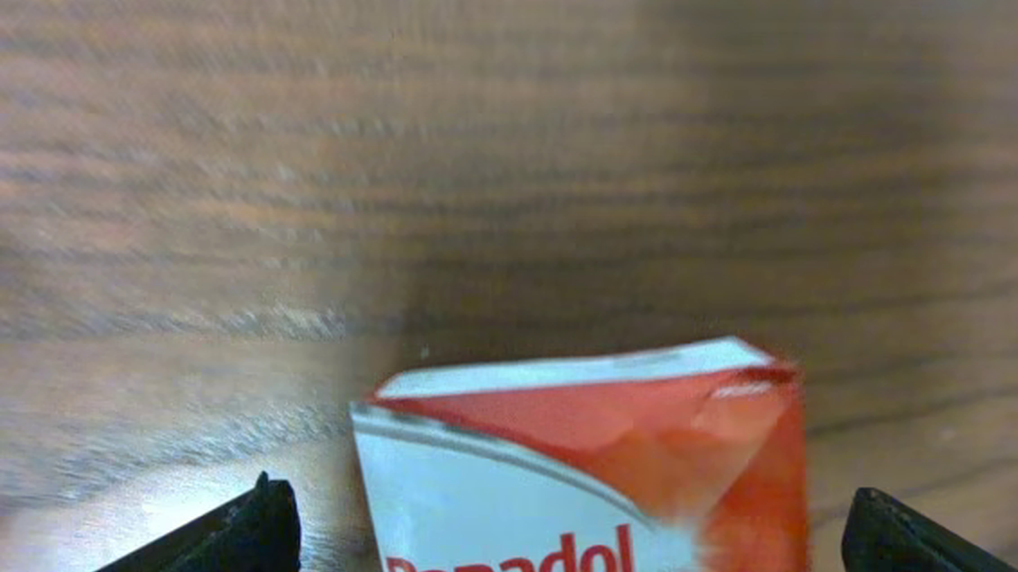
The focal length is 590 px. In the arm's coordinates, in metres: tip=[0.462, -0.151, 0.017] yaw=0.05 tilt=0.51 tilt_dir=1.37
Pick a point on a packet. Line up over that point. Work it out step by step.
Packet: at (585, 481)
Going straight down, the gripper lands at: (569, 533)
Error right in the image ~ 0.001 m
Error up in the image ~ 0.011 m
Image right, in the arm's axes = (cos(yaw), sin(yaw)) = (cos(0.05), sin(0.05)) = (0.999, 0.050)
Image up, in the arm's axes = (-sin(yaw), cos(yaw)) = (-0.050, 0.999)
Move = error right * image right + error up * image up = 0.001 * (0.999, 0.050) + 0.011 * (-0.050, 0.999) = (0.000, 0.011) m
New position = tip + move = (0.462, -0.151) + (0.000, 0.011) = (0.462, -0.140) m
Length of the move = sqrt(0.000**2 + 0.011**2) = 0.011 m
Lined up before the move (within 0.02 m)? 0.011 < 0.02, so yes
